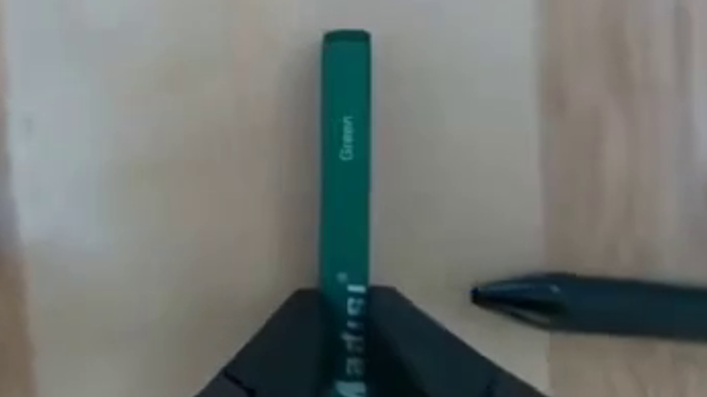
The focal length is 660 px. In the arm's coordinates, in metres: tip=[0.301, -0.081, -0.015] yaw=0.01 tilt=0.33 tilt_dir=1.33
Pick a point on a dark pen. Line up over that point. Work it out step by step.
Dark pen: pixel (693, 314)
Where the gripper would land: (348, 322)
Offset right in the image ≈ 0.053 m
Offset up in the image ≈ 0.001 m
Image right, in the arm's axes = (cos(yaw), sin(yaw)) = (cos(0.01), sin(0.01)) = (1.000, 0.010)
Image up, in the arm's axes = (-sin(yaw), cos(yaw)) = (-0.010, 1.000)
Move = offset right × image right + offset up × image up = 0.053 × (1.000, 0.010) + 0.001 × (-0.010, 1.000) = (0.053, 0.002) m
Goal = tip + move = (0.301, -0.081) + (0.053, 0.002) = (0.354, -0.079) m
Length of the move = √(0.053² + 0.002²) = 0.053 m
Already lined up (within 0.02 m)? 0.053 ≥ 0.02, so no
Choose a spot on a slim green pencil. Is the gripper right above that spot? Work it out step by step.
Slim green pencil: pixel (344, 224)
Where the gripper would land: (348, 322)
Offset right in the image ≈ -0.003 m
Offset up in the image ≈ 0.017 m
Image right, in the arm's axes = (cos(yaw), sin(yaw)) = (cos(0.01), sin(0.01)) = (1.000, 0.010)
Image up, in the arm's axes = (-sin(yaw), cos(yaw)) = (-0.010, 1.000)
Move = offset right × image right + offset up × image up = -0.003 × (1.000, 0.010) + 0.017 × (-0.010, 1.000) = (-0.003, 0.017) m
Goal = tip + move = (0.301, -0.081) + (-0.003, 0.017) = (0.298, -0.064) m
Length of the move = √((-0.003)² + 0.017²) = 0.017 m
Lined up (within 0.02 m)? 0.017 < 0.02, so yes
